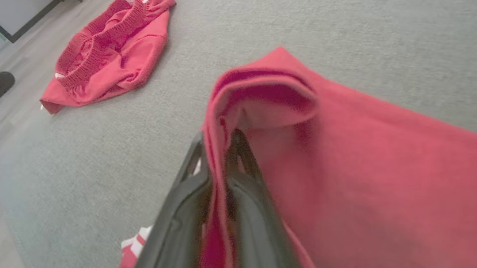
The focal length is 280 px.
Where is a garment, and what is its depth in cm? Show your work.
Location: (135, 24)
Opposite edges: (49, 111), (174, 2)
Apparent size = sqrt((174 - 49)^2 + (111 - 2)^2) = 166 px
Actual size ≈ 23.3 cm
Distance from the camera = focal length * actual size / apparent size = 280 * 23.3 / 166 = 39.3 cm
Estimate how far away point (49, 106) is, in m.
0.377
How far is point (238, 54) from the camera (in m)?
0.279
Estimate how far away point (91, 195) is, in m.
0.264
